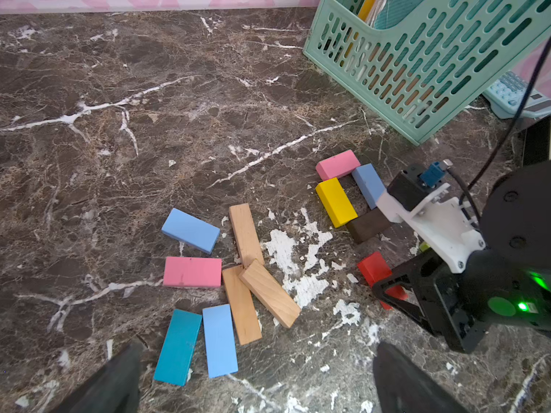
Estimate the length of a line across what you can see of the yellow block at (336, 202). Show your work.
Actual size ≈ 6.0 cm
Edges: (325, 181), (347, 223)
Apparent size = √((347 − 325)² + (223 − 181)²) = 47 px
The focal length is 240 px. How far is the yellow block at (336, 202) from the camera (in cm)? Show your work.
Depth = focal length × actual size ÷ apparent size = 240 × 6.0 ÷ 47 = 30.6 cm
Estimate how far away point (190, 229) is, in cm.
28.3
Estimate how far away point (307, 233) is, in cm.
32.1
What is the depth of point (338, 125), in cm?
40.1
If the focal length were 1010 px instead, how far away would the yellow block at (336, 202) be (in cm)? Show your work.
Depth = focal length × actual size ÷ apparent size = 1010 × 6.0 ÷ 47 = 128.9 cm
